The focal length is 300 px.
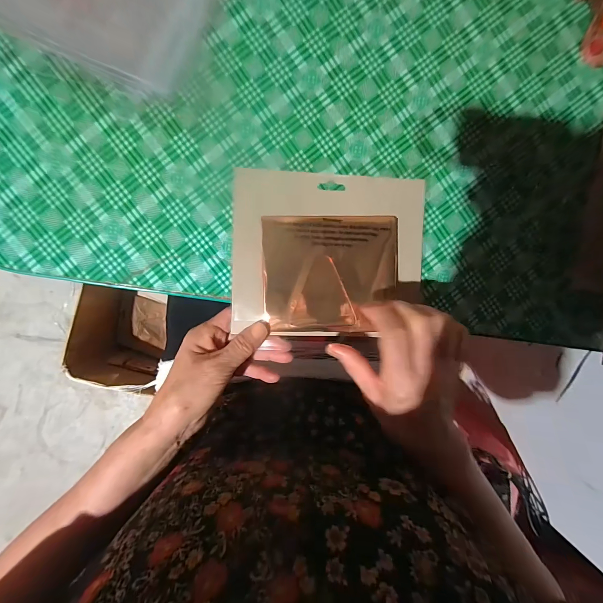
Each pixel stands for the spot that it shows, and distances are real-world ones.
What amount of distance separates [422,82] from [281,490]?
0.386 metres

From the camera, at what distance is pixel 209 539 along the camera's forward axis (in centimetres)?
17.2

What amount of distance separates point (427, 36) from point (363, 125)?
0.107 metres

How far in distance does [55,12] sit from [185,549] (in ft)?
1.432

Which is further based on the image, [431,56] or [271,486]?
[431,56]

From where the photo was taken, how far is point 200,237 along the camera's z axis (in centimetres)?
29.9

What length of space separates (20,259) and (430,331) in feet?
1.251

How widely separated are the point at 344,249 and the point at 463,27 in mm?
251

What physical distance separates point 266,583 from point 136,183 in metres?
0.326

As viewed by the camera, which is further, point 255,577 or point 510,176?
point 510,176

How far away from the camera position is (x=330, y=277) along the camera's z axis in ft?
0.985

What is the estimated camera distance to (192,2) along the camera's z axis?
0.914ft

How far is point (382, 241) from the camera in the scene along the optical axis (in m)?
0.297

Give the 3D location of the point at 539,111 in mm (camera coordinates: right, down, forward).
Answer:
(248, -198, 312)

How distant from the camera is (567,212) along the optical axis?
32.4 centimetres

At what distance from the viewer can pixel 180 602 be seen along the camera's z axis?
0.150 metres

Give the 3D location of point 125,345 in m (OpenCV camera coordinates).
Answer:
(-0.480, 0.121, 0.816)

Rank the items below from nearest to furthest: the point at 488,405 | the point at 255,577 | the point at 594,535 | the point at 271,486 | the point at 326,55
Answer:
the point at 255,577 < the point at 271,486 < the point at 326,55 < the point at 594,535 < the point at 488,405

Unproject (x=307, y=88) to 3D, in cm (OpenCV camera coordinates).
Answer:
(0.6, -20.9, 29.4)

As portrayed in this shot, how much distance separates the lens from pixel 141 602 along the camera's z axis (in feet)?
0.479

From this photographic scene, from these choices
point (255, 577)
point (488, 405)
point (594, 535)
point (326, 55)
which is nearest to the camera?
point (255, 577)

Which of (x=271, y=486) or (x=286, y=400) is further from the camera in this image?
(x=286, y=400)

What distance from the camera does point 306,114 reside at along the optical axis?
11.68 inches
